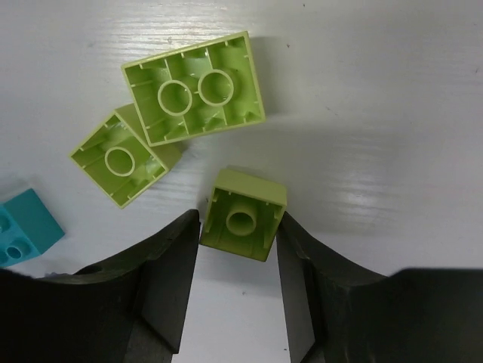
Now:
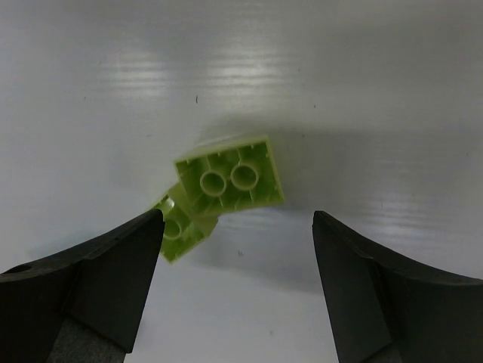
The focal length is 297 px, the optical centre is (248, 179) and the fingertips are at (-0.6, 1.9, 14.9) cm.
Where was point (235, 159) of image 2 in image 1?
[204, 62]
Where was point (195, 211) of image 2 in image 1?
[151, 137]
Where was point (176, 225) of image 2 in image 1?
[128, 158]
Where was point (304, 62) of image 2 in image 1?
out of view
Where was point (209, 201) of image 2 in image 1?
[170, 124]
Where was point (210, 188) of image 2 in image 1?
[171, 104]
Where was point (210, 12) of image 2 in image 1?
out of view
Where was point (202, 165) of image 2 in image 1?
[160, 71]
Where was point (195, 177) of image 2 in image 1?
[151, 89]
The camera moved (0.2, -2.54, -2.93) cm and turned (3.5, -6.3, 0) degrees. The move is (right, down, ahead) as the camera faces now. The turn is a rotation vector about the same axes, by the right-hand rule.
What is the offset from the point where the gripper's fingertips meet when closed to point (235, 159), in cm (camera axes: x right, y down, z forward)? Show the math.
Match in image 1: (204, 62)
Lens distortion: small
With the camera's turn undone = (204, 62) rotated by (-3.5, 6.3, 0) degrees = (238, 84)
Shift in y = 84 − 159 = -75 px
Pixels from centre = 84 − 179 = -95 px
Depth = (focal length × move down − pixels from centre × move ahead) / shift = (297 × (-2.54) − (-95) × (-2.93)) / (-75) = (-754.38 − 278.35) / (-75) = -1032.73 / (-75) = 13.8 cm
Right of the camera = (x − centre x) × depth / focal length = (235 − 248) × 13.8 / 297 = -0.6 cm
Down from the camera = (y − centre y) × depth / focal length = (159 − 179) × 13.8 / 297 = -0.9 cm
Offset = (right, down, depth) − fingertips = (-0.6, -0.9, 13.8) − (-0.6, 1.9, 14.9) = (0.0, -2.8, -1.1) cm
Would the fingertips close on that exact spot? no
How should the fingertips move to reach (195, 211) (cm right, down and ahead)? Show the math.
Match in image 1: (151, 137)
Lens distortion: small
With the camera's turn undone = (151, 137) rotated by (-3.5, 6.3, 0) degrees = (187, 156)
Shift in y = 156 − 211 = -55 px
Pixels from centre = 156 − 179 = -23 px
Depth = (focal length × move down − pixels from centre × move ahead) / shift = (297 × (-2.54) − (-23) × (-2.93)) / (-55) = (-754.38 − 67.39) / (-55) = -821.77 / (-55) = 14.9 cm
Right of the camera = (x − centre x) × depth / focal length = (195 − 248) × 14.9 / 297 = -2.7 cm
Down from the camera = (y − centre y) × depth / focal length = (211 − 179) × 14.9 / 297 = 1.6 cm
Offset = (right, down, depth) − fingertips = (-2.7, 1.6, 14.9) − (-0.6, 1.9, 14.9) = (-2.1, -0.3, 0.0) cm
Would the fingertips close on that exact spot? maybe
